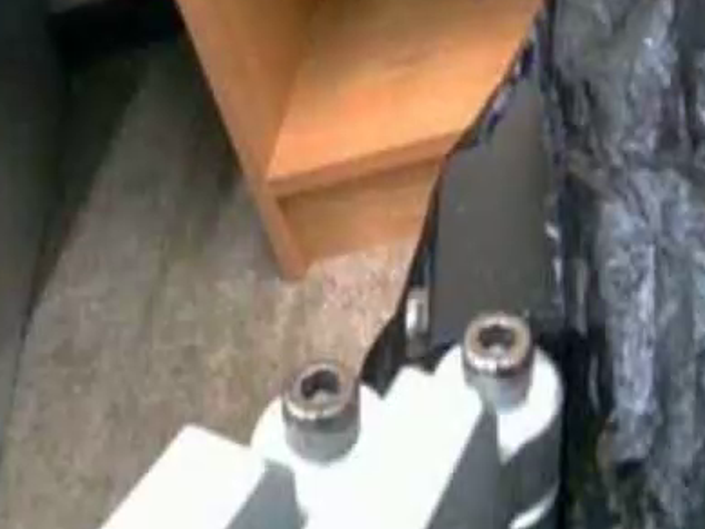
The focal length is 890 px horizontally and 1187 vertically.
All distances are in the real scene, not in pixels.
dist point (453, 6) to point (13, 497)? ~38.4 cm
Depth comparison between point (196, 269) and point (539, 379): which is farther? point (196, 269)
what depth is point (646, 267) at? ~9.3 cm
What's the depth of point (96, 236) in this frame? ~76.3 cm
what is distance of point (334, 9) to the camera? ~71.0 cm
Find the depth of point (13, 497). ~61.2 cm
